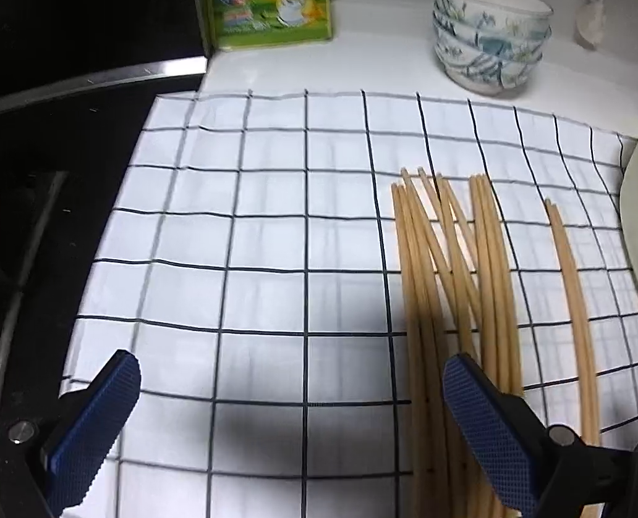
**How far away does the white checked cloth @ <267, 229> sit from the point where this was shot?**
around 23.8 cm

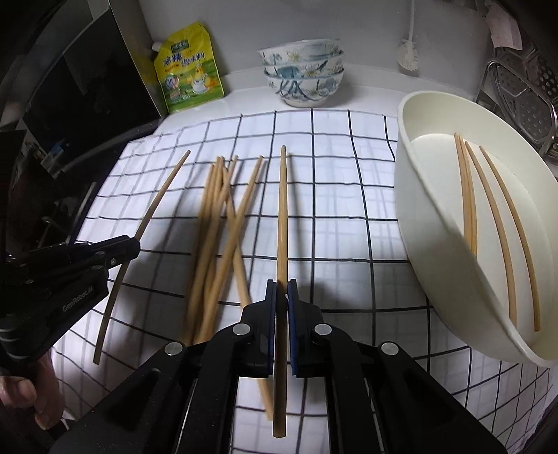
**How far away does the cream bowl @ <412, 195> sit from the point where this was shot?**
around 11.2 cm

